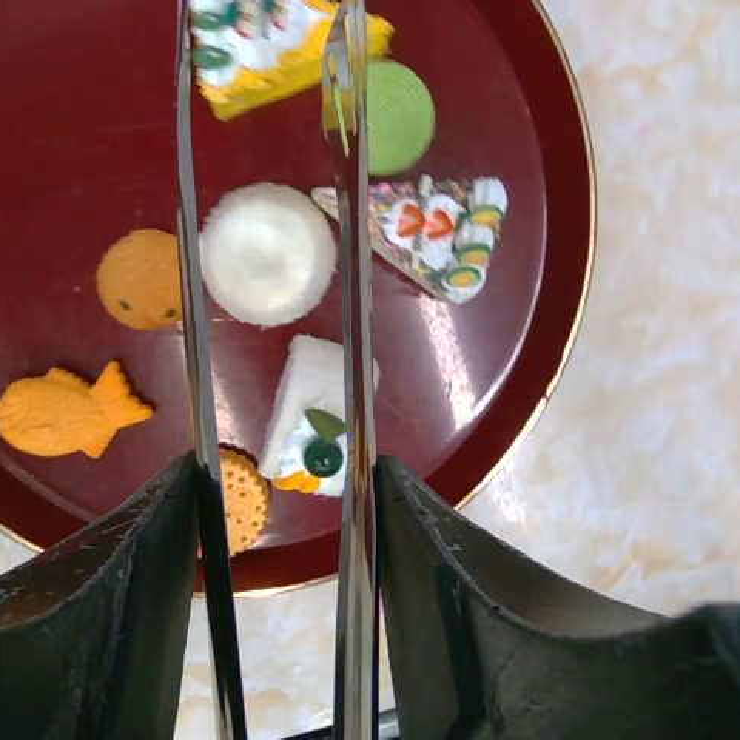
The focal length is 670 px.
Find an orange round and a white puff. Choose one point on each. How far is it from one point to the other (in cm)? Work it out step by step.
Orange round: pixel (139, 281), depth ≈ 27.8 cm
White puff: pixel (265, 238), depth ≈ 25.4 cm
Offset in the image plane ≈ 5.6 cm
Depth offset = 27.8 - 25.4 = 2.4 cm
Straight-line distance = sqrt(offset in the image plane^2 + depth offset^2) = sqrt(5.6^2 + 2.4^2) = 6.1 cm
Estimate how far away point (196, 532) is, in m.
0.131
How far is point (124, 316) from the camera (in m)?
0.281
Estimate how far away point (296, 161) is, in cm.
27.8
